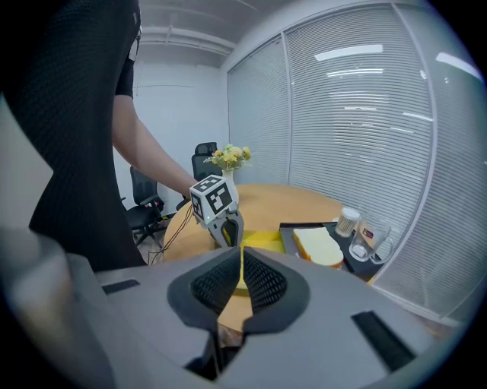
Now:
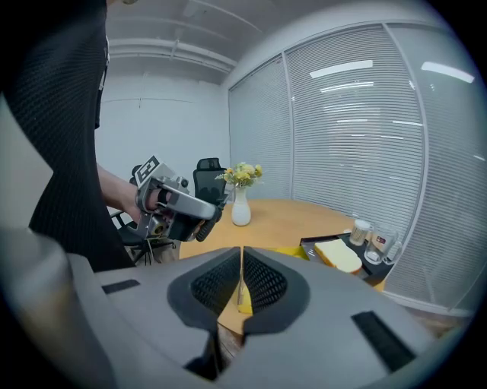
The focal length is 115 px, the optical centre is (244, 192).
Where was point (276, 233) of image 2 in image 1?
[261, 217]
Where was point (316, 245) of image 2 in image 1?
[294, 231]
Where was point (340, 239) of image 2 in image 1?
[324, 228]
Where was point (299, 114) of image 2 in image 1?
[298, 97]
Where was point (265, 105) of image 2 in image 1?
[264, 88]
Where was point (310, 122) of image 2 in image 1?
[309, 106]
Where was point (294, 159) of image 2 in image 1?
[292, 144]
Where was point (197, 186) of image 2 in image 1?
[196, 171]
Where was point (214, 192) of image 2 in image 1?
hidden
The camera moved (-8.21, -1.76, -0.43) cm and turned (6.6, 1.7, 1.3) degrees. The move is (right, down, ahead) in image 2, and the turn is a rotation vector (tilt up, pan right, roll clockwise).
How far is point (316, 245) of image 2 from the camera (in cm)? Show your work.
Same point in image 1: (294, 231)
Lens distortion: too large to triangulate
Estimated depth ≈ 30.5 cm
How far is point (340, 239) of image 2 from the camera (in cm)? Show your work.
Same point in image 1: (324, 228)
Lens distortion: too large to triangulate
Estimated depth ≈ 30.6 cm
